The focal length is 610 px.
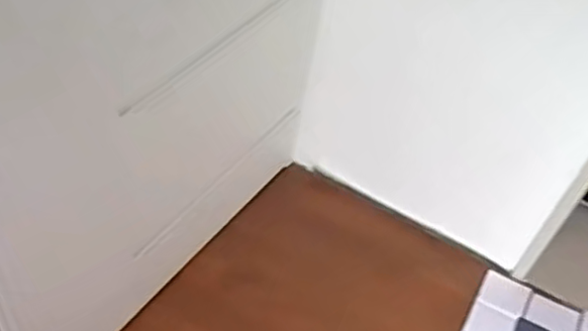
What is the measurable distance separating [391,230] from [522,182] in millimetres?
401

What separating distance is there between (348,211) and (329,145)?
22.0 cm

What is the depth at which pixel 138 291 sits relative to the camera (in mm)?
1611

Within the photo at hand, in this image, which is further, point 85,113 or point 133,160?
point 133,160

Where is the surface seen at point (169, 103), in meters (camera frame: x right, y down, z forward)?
(-0.288, -0.139, 1.363)

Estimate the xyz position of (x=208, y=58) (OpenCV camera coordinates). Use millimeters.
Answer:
(-207, -248, 1429)

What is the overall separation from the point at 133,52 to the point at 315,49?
0.809 m

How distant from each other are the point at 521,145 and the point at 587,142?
0.572ft

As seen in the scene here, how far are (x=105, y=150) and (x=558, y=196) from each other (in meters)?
1.197

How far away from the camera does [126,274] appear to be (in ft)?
5.033

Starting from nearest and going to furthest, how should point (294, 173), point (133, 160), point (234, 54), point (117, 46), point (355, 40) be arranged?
point (117, 46)
point (133, 160)
point (234, 54)
point (355, 40)
point (294, 173)

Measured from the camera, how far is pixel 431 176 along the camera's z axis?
199.0 cm

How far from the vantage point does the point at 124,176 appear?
1.373 meters

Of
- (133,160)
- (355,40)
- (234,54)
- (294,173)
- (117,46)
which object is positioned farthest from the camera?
(294,173)

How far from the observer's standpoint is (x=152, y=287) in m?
1.656

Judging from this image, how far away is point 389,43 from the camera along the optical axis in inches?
71.94

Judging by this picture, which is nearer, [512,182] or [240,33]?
[240,33]

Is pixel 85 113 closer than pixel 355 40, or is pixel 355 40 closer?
pixel 85 113

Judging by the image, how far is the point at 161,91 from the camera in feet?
4.301

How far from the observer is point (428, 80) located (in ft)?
6.079

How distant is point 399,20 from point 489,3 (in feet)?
0.720

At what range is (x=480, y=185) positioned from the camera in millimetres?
1918

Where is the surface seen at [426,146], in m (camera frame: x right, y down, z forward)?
(0.377, -0.050, 1.961)
